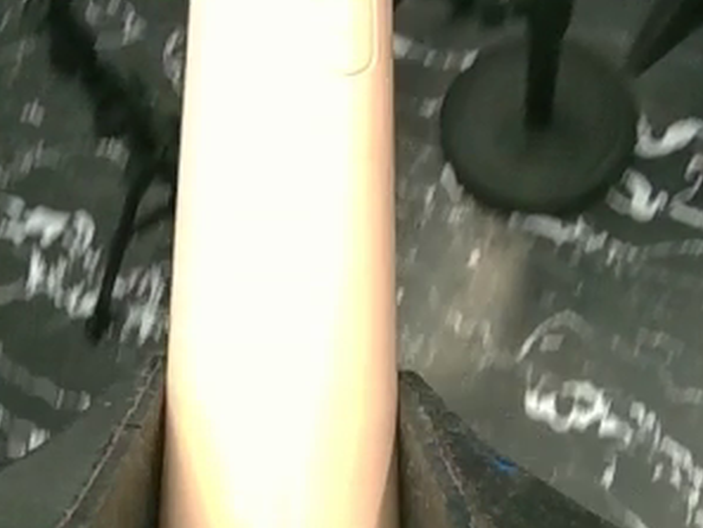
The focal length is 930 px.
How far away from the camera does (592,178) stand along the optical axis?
0.545 metres

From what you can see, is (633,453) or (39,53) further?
(39,53)

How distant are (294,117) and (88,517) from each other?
0.067 m

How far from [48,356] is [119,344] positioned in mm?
46

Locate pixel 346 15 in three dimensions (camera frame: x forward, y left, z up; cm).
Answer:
(14.1, 0.1, 3.8)

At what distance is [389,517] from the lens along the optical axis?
12.4 centimetres

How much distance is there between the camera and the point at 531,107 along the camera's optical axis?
1.766ft

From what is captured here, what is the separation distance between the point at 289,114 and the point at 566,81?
0.463 m

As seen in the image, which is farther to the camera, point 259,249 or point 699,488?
point 699,488

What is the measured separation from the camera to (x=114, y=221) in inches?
23.07

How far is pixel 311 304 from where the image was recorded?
12.5cm

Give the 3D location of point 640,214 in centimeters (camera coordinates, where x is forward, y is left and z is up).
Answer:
(54.1, -16.4, 2.8)

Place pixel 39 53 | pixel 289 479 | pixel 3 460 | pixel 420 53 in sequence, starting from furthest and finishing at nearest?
pixel 39 53, pixel 420 53, pixel 3 460, pixel 289 479

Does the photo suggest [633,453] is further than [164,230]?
No

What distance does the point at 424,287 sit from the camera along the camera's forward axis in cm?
54.4

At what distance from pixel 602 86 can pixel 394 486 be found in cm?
47.7

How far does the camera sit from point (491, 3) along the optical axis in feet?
1.966

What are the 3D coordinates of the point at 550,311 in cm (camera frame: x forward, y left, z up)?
(53.0, -11.1, -2.7)

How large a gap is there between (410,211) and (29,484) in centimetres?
47.7

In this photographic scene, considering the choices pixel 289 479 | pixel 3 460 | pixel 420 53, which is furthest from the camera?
pixel 420 53

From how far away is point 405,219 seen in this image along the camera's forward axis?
56.0 centimetres

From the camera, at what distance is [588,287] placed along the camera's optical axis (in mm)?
531

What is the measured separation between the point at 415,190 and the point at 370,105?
42.8 centimetres
